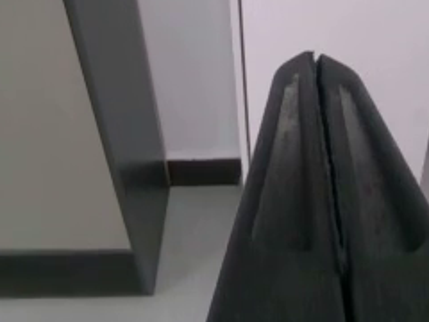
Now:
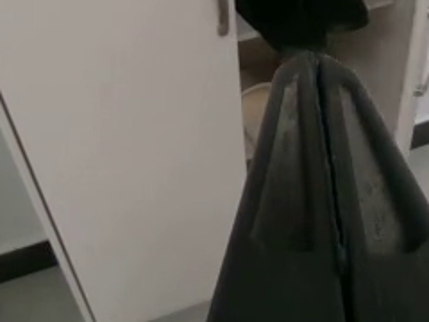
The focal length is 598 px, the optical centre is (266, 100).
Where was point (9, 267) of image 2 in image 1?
[189, 174]
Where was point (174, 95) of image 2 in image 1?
[387, 31]
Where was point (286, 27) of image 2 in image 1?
out of view
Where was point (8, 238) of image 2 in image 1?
[191, 150]
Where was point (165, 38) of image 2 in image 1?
out of view
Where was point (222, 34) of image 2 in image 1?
out of view
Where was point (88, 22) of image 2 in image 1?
out of view
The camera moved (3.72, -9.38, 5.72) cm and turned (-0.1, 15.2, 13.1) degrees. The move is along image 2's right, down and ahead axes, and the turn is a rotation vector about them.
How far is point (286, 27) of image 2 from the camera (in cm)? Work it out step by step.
Same point in image 1: out of view, so can't triangulate
Estimated depth ≈ 77.7 cm
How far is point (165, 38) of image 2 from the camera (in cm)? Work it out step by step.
Same point in image 1: out of view, so can't triangulate
Estimated depth ≈ 66.1 cm
